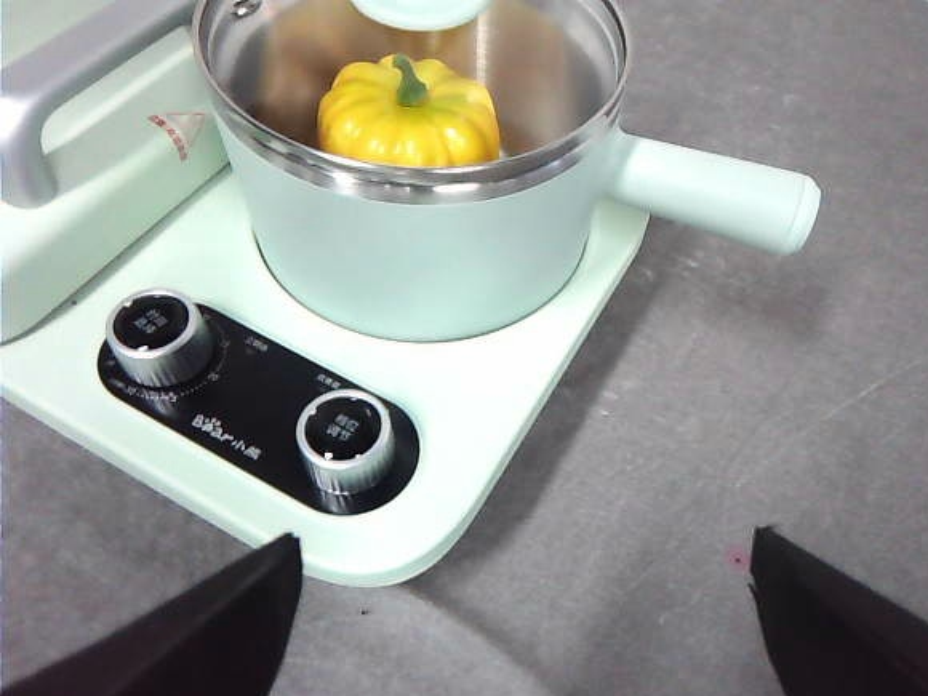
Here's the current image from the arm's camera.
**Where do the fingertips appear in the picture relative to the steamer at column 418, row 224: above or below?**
In the picture, the fingertips are below the steamer at column 418, row 224.

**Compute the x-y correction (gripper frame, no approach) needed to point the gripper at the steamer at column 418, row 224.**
Move the gripper 3.7 cm to the left and 3.3 cm up.

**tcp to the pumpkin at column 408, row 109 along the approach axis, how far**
21.9 cm along the approach axis.

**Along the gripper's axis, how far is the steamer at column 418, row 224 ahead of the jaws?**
14.3 cm in the pointing direction.

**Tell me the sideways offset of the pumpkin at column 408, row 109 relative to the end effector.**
About 4.9 cm to the left, I think.

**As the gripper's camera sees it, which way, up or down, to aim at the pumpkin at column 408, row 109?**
Direction: up.

